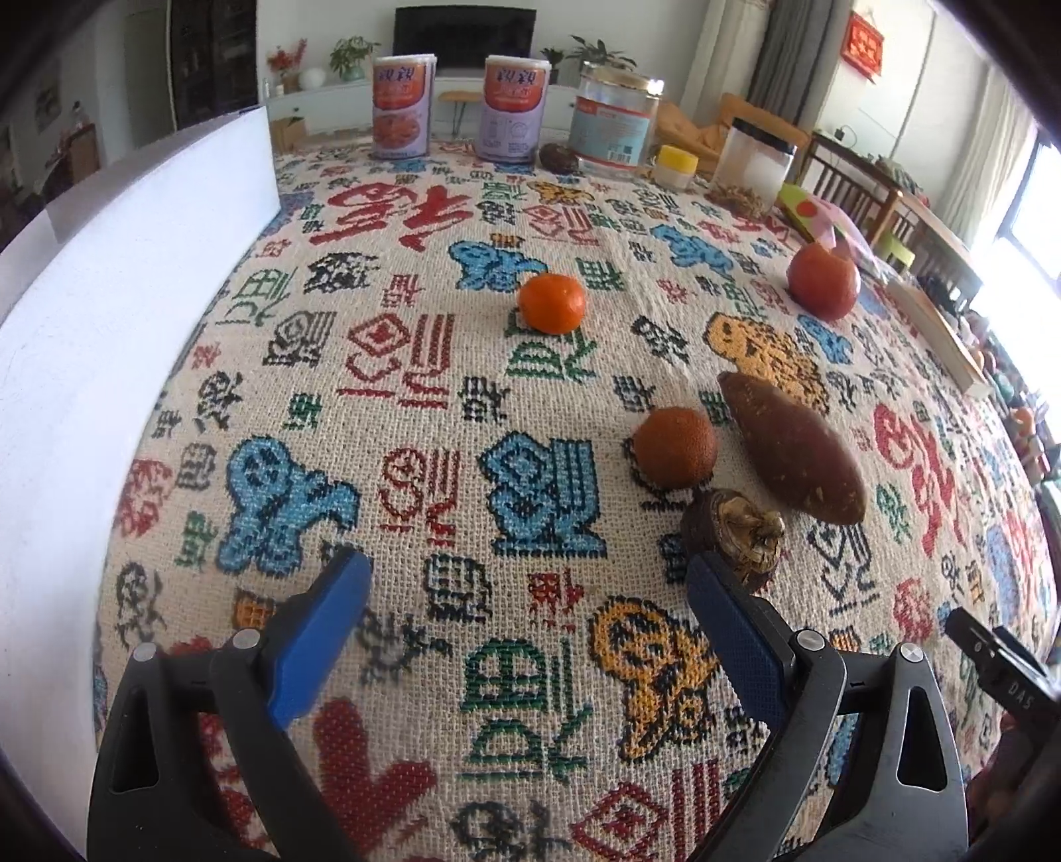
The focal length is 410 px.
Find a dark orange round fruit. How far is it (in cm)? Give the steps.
Pixel: (676, 445)
Edge pixels: (673, 406), (673, 491)
Apparent size = 491 - 406 = 85 px
Real size: about 3.1 cm
Depth = focal length * real size / apparent size = 410 * 3.1 / 85 = 15.0 cm
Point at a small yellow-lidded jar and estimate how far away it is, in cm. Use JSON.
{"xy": [676, 167], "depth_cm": 36.4}
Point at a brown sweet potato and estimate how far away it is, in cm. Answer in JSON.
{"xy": [790, 457], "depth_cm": 14.3}
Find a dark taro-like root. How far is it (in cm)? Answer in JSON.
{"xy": [733, 538], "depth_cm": 11.9}
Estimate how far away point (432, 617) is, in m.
0.118
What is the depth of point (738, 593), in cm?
8.7
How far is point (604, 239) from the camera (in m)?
0.264
